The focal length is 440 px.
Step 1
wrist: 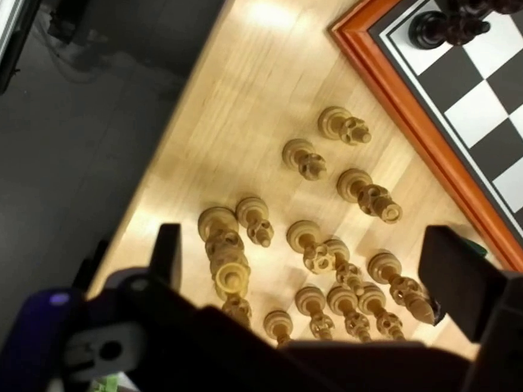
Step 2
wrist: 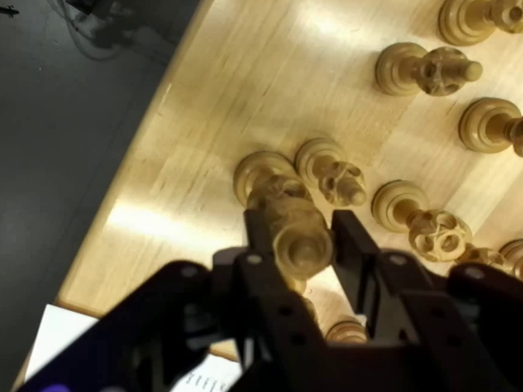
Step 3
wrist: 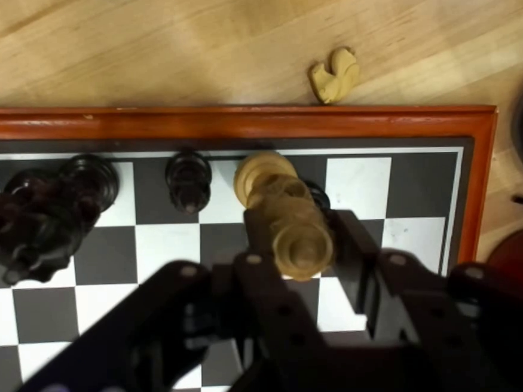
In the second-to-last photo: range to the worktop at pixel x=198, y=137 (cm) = 24.4
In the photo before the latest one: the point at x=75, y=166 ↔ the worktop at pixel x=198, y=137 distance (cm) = 115.4
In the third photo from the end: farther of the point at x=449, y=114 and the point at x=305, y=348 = point at x=449, y=114
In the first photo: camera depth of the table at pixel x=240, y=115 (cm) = 36.4
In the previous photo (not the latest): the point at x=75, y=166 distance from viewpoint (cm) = 127.1
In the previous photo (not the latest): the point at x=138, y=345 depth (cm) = 8.9
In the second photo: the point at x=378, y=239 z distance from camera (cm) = 27.1
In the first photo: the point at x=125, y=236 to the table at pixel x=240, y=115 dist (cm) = 14.8
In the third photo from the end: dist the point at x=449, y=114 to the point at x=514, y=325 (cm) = 30.6
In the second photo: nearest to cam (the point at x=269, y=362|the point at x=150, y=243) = point at x=269, y=362
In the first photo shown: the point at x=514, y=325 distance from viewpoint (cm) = 9.7
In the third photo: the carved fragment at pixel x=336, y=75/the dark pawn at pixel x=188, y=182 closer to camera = dark pawn
